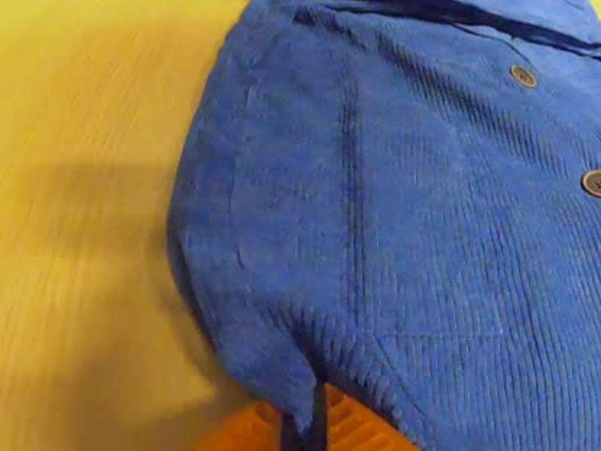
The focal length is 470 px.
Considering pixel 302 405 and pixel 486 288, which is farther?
pixel 486 288

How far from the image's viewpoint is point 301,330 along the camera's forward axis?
0.155 m

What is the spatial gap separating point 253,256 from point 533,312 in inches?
4.48

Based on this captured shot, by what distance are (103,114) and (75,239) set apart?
0.296ft

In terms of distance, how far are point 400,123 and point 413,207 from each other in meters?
0.061

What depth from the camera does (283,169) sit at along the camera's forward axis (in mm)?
206

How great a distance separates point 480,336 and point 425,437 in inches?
1.92

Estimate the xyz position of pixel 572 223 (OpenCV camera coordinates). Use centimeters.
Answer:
(13.1, -0.2, 19.4)

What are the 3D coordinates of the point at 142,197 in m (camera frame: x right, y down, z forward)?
(-0.072, -0.015, 0.200)

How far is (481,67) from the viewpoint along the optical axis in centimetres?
27.5

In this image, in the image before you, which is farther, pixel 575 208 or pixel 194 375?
pixel 575 208

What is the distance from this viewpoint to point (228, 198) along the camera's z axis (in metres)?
0.192

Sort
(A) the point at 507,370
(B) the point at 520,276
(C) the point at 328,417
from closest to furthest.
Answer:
(C) the point at 328,417
(A) the point at 507,370
(B) the point at 520,276

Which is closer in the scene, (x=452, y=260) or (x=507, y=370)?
(x=507, y=370)

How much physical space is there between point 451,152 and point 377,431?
0.527 feet

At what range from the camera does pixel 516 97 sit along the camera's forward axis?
9.97 inches

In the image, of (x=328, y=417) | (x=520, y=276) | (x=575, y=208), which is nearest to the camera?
(x=328, y=417)

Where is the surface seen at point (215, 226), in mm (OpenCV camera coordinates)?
(-34, 0, 182)

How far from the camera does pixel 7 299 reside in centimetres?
16.3

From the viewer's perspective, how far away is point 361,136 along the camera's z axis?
0.222 metres

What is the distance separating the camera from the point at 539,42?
32.8 cm

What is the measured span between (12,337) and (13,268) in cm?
3.6

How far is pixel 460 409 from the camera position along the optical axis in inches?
5.59
